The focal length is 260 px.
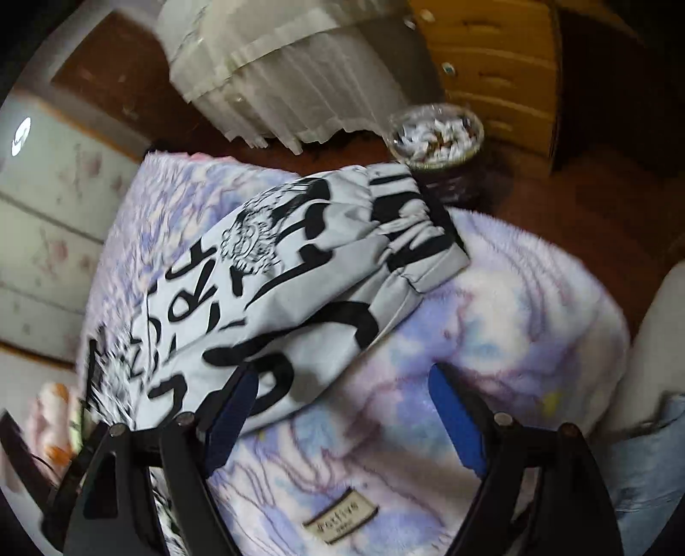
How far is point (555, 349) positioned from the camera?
80 mm

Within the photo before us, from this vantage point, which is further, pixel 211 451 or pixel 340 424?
pixel 340 424

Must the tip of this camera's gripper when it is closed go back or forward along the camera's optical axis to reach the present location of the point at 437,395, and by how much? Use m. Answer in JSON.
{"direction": "back", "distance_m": 0.033}

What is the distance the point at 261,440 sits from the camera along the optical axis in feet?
0.440

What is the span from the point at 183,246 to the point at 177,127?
2.199 metres

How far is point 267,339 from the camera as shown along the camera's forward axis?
0.390 feet

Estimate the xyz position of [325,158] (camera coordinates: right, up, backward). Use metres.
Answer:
(-0.071, 0.537, -0.937)

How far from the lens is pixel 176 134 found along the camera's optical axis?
156.0 cm

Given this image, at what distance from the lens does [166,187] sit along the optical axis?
34.9cm

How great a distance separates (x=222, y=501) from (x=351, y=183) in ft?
0.828

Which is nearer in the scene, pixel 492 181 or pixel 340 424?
pixel 340 424

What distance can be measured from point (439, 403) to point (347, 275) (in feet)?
0.218

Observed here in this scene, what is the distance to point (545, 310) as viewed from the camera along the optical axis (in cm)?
8.5

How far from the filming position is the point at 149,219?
36.4cm

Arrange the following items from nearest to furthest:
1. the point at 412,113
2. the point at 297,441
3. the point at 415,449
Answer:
the point at 415,449 < the point at 297,441 < the point at 412,113

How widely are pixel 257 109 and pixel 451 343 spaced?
1.140 m

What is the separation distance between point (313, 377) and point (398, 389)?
0.130 ft

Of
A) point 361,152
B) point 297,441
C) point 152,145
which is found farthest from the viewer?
point 152,145

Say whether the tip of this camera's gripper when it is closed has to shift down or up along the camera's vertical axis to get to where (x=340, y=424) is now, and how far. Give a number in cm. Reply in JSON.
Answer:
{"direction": "down", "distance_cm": 2.8}

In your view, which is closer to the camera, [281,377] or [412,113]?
[281,377]

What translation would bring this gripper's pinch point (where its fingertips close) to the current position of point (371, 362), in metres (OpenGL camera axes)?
(0.012, 0.005, 0.011)

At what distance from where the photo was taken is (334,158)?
2.986ft

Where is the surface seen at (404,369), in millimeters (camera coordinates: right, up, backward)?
(28, -34, -111)

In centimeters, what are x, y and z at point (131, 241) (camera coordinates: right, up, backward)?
(-45.6, 11.3, -41.7)

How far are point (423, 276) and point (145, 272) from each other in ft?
1.248

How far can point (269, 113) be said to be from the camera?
33.20 inches

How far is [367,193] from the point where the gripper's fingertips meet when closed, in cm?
9.1
